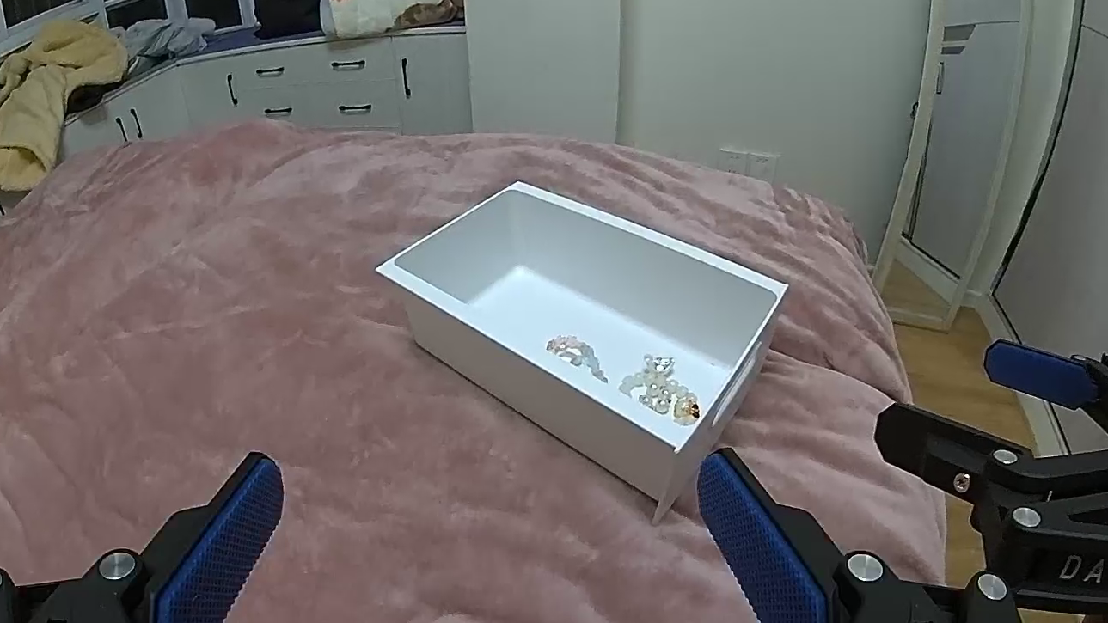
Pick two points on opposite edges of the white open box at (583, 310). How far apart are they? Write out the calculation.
Actual size ≈ 19.0 cm
Edge pixels: (510, 407), (646, 228)
Apparent size = √((646 − 510)² + (407 − 228)²) = 225 px
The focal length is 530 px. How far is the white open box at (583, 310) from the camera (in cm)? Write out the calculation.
Distance = focal length × actual size / apparent size = 530 × 19.0 / 225 = 44.8 cm
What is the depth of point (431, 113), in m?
1.697
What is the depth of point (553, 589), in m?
0.304
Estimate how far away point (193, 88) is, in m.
1.855
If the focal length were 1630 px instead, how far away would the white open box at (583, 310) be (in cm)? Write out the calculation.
Distance = focal length × actual size / apparent size = 1630 × 19.0 / 225 = 137.6 cm
